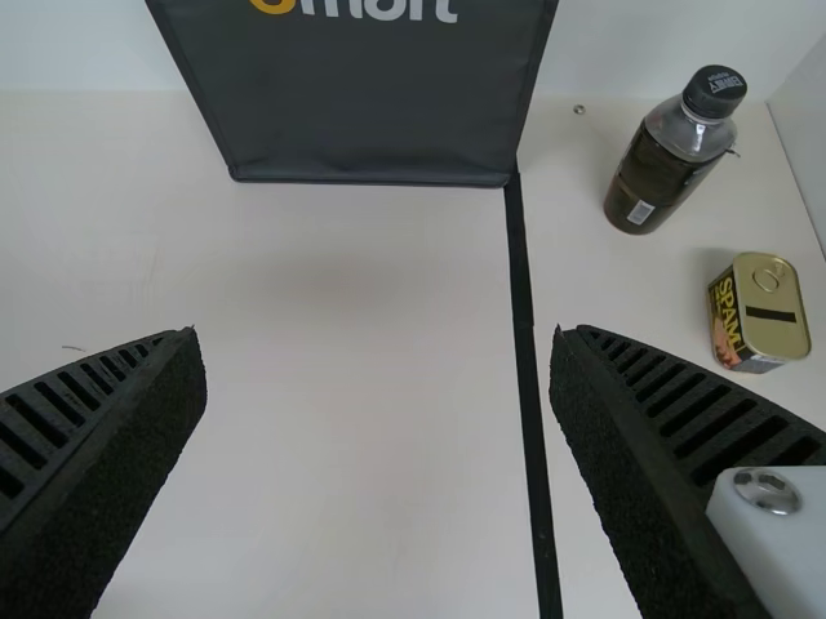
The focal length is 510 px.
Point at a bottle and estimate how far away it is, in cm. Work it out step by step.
Location: (687, 134)
Endpoints: (610, 221), (739, 74)
Size in pixels = sqrt((739 - 610)^2 + (221 - 74)^2) = 196 px
True size ≈ 16.4 cm
Depth = focal length * true size / size in pixels = 510 * 16.4 / 196 = 42.7 cm
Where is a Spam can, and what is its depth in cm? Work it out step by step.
Location: (755, 302)
Endpoints: (743, 253), (767, 370)
Size in pixels = sqrt((767 - 743)^2 + (370 - 253)^2) = 119 px
True size ≈ 10.6 cm
Depth = focal length * true size / size in pixels = 510 * 10.6 / 119 = 45.4 cm
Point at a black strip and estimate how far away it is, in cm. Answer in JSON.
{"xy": [514, 209], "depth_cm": 52.9}
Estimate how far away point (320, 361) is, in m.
0.46
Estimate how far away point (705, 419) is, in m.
0.08
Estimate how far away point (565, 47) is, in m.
0.55
